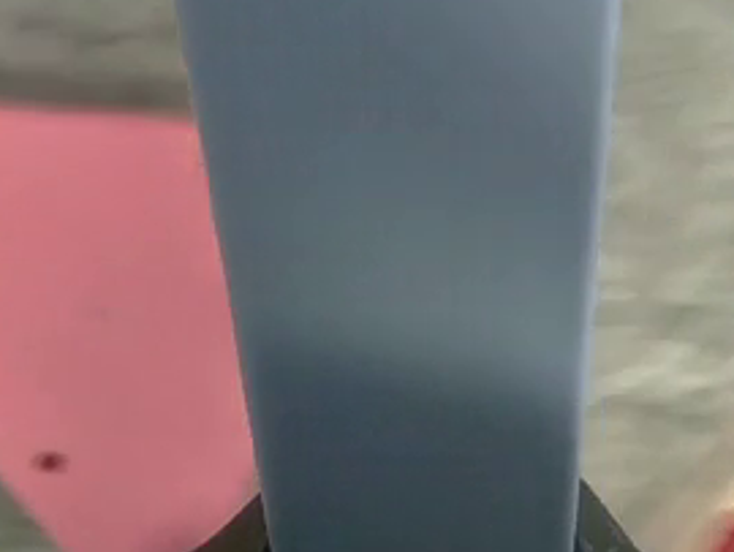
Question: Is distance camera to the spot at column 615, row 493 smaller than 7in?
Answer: no

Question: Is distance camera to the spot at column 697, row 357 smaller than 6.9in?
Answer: no

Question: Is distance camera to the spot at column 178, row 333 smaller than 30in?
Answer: yes

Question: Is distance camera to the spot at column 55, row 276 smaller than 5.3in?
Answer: no

